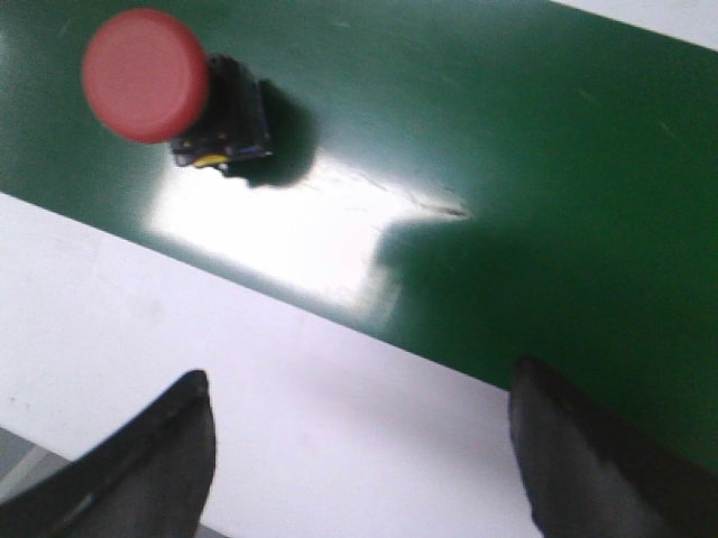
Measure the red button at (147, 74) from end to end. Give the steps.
True size ≈ 3.7 cm
Edges: (101, 120), (190, 32)
Apparent size = √((190 − 101)² + (120 − 32)²) = 125 px
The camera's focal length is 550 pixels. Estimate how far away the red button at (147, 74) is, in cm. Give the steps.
Depth = focal length × true size ÷ apparent size = 550 × 3.7 ÷ 125 = 16.3 cm
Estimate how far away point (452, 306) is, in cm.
21.7
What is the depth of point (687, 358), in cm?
20.6
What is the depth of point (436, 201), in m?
0.22
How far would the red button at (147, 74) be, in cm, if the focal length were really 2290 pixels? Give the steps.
Depth = focal length × true size ÷ apparent size = 2290 × 3.7 ÷ 125 = 67.8 cm
